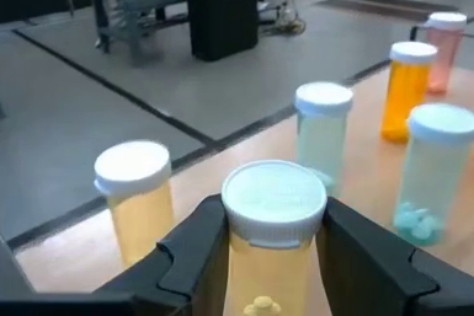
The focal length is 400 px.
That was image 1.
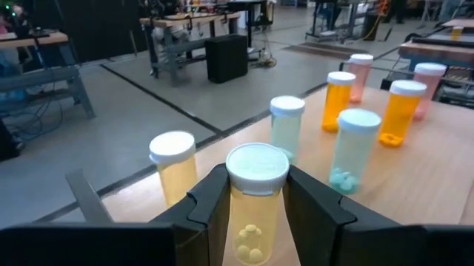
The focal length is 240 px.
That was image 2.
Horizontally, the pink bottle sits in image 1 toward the right.
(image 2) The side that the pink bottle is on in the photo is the right.
